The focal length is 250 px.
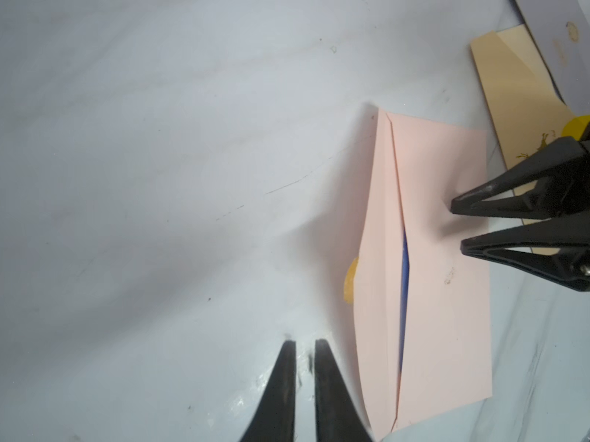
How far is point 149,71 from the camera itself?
0.139m

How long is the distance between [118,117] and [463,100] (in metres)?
0.257

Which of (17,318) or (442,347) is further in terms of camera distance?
(442,347)

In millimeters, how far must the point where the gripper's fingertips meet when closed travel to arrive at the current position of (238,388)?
80

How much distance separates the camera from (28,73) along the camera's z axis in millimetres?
124

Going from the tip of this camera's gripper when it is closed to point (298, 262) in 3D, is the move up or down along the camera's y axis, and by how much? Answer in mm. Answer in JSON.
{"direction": "up", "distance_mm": 23}

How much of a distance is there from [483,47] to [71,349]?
0.350 meters

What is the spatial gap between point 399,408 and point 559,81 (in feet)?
1.147

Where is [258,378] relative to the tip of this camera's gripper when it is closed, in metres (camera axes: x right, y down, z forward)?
(-0.027, 0.041, 0.058)

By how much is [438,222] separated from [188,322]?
0.632ft

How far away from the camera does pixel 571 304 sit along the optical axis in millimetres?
251

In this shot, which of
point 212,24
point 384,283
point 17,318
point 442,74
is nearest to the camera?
point 17,318

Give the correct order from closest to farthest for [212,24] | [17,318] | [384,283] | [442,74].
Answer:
[17,318], [212,24], [384,283], [442,74]

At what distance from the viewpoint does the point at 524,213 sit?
0.602ft

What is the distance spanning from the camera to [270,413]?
6.4 centimetres

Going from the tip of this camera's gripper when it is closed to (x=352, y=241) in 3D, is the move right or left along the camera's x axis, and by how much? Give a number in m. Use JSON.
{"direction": "right", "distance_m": 0.036}

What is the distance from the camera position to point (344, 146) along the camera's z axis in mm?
173

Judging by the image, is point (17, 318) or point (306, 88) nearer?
point (17, 318)

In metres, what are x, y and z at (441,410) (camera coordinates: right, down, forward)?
(0.119, 0.143, 0.196)

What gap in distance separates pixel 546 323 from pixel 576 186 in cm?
15.8

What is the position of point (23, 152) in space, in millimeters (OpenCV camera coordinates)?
(-128, -31, 123)

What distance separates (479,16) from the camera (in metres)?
0.217

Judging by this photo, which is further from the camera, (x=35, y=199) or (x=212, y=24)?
(x=212, y=24)

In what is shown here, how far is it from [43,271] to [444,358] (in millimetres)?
265

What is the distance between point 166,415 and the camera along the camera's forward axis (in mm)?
140

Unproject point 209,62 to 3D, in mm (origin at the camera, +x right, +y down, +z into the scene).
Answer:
(-50, -88, 148)

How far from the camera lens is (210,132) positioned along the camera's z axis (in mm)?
147
